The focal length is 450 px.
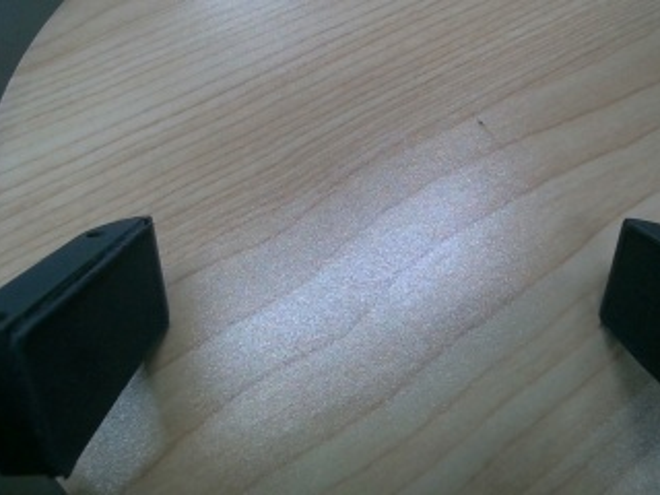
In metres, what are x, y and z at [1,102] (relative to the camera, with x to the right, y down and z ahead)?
(-0.085, -0.038, 0.121)

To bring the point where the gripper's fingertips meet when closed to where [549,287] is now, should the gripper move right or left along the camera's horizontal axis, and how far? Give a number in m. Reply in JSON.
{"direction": "right", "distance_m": 0.037}

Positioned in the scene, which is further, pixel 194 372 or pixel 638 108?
pixel 638 108

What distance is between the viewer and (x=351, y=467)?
0.085 meters

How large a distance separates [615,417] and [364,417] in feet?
0.167

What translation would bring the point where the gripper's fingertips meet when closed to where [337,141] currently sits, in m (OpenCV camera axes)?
(-0.010, -0.022, 0.006)

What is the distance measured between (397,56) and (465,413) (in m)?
0.094

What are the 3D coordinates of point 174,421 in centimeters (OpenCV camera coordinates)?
(-3.0, 3.4, 9.0)

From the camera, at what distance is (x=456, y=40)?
4.94 inches

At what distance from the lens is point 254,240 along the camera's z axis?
104 millimetres

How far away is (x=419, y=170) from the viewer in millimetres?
110

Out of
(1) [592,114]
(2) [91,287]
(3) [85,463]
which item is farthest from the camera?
(1) [592,114]

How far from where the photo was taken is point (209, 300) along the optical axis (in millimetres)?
99

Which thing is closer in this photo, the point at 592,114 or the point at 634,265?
the point at 634,265

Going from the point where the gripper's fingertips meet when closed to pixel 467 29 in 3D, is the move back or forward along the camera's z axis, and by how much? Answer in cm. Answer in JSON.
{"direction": "forward", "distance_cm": 2.0}

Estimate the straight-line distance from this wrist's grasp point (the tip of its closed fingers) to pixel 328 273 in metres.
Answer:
0.017

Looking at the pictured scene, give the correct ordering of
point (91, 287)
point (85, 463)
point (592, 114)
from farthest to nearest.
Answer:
point (592, 114), point (85, 463), point (91, 287)

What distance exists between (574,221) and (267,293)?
74 mm

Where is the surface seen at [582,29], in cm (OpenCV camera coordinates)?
(7.4, -6.4, 12.6)

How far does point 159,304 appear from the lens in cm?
9.0

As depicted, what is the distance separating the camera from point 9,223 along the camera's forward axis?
108mm

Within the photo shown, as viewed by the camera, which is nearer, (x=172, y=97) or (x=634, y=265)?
(x=634, y=265)

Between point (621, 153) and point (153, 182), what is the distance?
0.117 metres

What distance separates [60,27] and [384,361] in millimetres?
129

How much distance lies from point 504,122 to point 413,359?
6.6cm

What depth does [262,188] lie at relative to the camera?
109 millimetres

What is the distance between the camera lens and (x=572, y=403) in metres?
0.088
